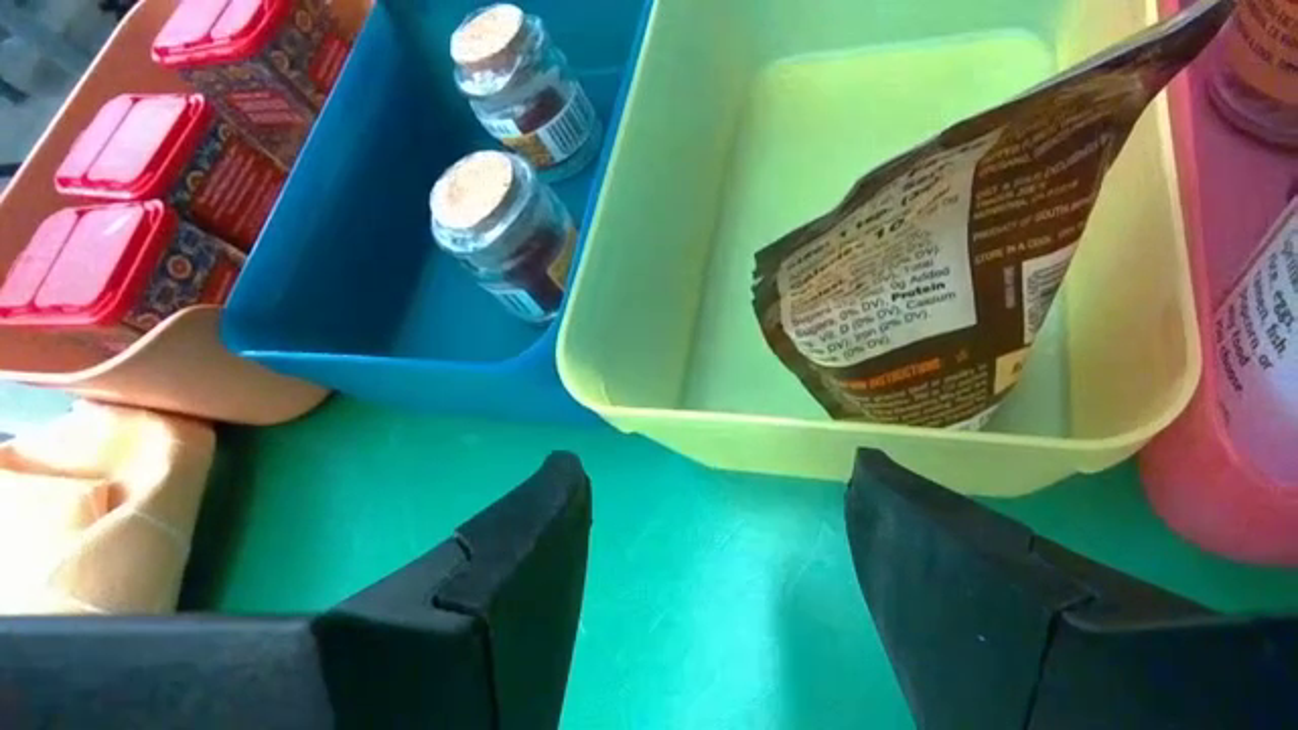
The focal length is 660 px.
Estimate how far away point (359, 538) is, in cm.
26.0
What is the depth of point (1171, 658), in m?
0.046
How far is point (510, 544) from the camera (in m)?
0.072
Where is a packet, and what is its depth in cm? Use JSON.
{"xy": [903, 290], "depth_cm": 15.5}
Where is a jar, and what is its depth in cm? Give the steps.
Pixel: (516, 80)
Edge pixels: (481, 122), (567, 65)
Apparent size = √((567 - 481)² + (122 - 65)²) = 103 px
Real size ≈ 4.1 cm
Depth = focal length × real size / apparent size = 660 × 4.1 / 103 = 26.3 cm
